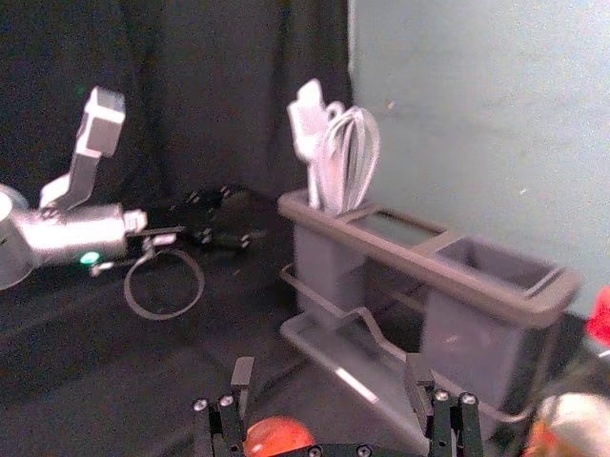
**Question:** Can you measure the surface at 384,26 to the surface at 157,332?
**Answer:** Just about 0.773 metres.

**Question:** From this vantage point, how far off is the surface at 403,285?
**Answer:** Depth: 0.523 metres.

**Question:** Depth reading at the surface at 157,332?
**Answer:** It's about 0.421 metres away.

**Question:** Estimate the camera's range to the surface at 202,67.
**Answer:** The surface at 202,67 sits about 0.788 metres away.

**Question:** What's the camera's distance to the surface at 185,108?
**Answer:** It's roughly 0.806 metres from the lens.

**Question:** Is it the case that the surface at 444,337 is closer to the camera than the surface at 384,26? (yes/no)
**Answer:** yes

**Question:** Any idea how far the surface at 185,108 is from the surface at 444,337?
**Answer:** They're about 0.737 metres apart.

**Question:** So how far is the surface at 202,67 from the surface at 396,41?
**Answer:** roughly 0.423 metres

